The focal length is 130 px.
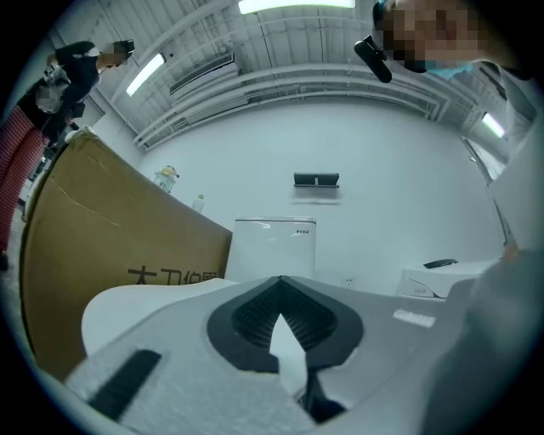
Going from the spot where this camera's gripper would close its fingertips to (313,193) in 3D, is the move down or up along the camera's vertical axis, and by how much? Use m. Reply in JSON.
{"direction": "up", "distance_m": 0.199}

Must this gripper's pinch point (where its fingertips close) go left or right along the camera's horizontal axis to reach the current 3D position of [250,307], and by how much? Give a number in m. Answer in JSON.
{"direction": "left", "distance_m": 0.024}

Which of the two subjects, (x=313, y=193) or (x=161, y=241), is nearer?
(x=161, y=241)

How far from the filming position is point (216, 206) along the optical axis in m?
0.968

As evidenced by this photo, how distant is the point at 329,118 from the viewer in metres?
1.171

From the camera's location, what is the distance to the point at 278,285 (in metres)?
0.100

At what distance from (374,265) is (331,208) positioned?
16.65 inches

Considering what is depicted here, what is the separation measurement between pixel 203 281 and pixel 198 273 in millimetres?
42

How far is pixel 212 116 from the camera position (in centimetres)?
172.9

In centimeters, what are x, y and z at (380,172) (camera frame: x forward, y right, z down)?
(79.5, 79.6, -32.8)

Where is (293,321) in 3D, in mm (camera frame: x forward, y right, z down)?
(86, 14, 87)

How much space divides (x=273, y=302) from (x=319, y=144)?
1.221m

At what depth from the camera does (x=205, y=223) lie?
42.9cm

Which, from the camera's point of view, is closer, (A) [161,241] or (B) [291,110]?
(A) [161,241]

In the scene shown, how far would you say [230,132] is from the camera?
1425 mm

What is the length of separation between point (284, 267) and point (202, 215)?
0.347 meters

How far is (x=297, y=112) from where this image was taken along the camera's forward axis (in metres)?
1.335

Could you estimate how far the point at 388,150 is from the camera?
0.859 meters

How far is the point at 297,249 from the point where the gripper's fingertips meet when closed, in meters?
0.369

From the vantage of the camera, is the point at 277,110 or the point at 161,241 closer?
the point at 161,241

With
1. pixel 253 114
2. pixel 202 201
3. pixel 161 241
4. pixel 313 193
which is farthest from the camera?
pixel 253 114

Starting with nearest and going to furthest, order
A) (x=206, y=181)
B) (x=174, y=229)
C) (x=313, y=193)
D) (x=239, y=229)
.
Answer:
(x=174, y=229)
(x=239, y=229)
(x=313, y=193)
(x=206, y=181)

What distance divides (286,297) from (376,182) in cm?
102.8

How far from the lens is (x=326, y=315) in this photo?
5.8 cm

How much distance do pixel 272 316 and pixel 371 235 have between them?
797 millimetres

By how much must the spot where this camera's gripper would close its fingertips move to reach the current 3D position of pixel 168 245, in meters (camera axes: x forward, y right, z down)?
(0.176, -0.302, 0.030)

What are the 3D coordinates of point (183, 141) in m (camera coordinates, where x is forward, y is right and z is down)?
(1.765, -1.619, -1.282)
